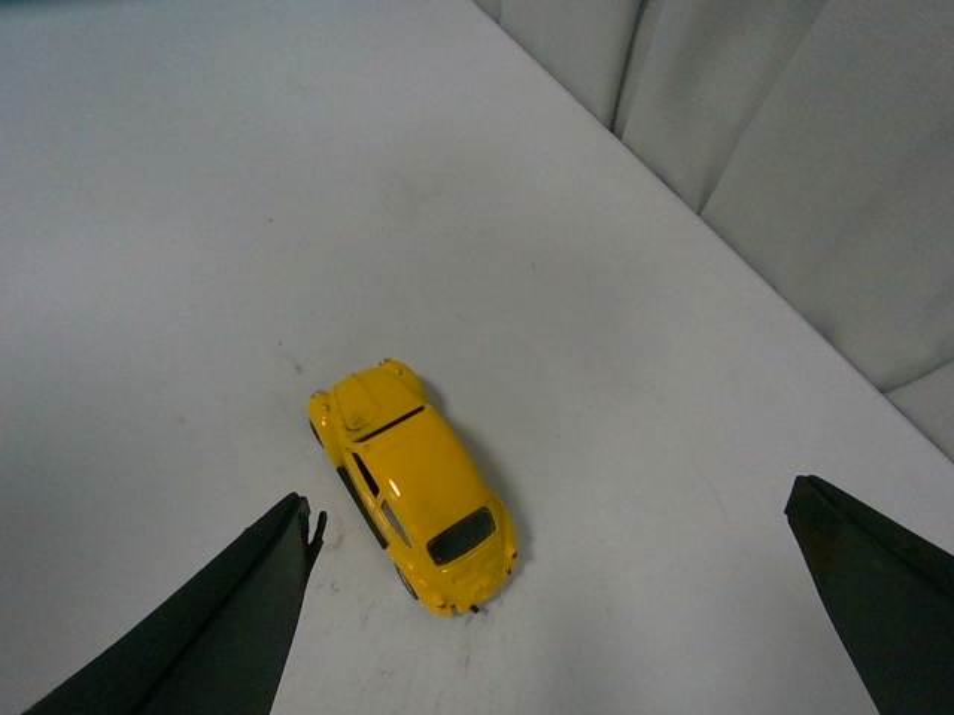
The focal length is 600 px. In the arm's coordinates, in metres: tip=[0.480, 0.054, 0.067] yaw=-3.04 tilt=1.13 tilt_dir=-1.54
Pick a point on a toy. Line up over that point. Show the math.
Toy: pixel (425, 502)
Going straight down, the gripper lands at: (430, 643)
Error right in the image ≈ -0.008 m
Error up in the image ≈ 0.039 m
Image right, in the arm's axes = (cos(yaw), sin(yaw)) = (cos(-3.04), sin(-3.04)) = (-0.995, -0.101)
Image up, in the arm's axes = (-sin(yaw), cos(yaw)) = (0.101, -0.995)
Move = error right * image right + error up * image up = -0.008 * (-0.995, -0.101) + 0.039 * (0.101, -0.995) = (0.012, -0.038) m
Goal = tip + move = (0.480, 0.054) + (0.012, -0.038) = (0.492, 0.016) m
Length of the move = sqrt(0.012^2 + (-0.038)^2) = 0.040 m
Lined up before the move (within 0.02 m)? 0.040 >= 0.02, so no
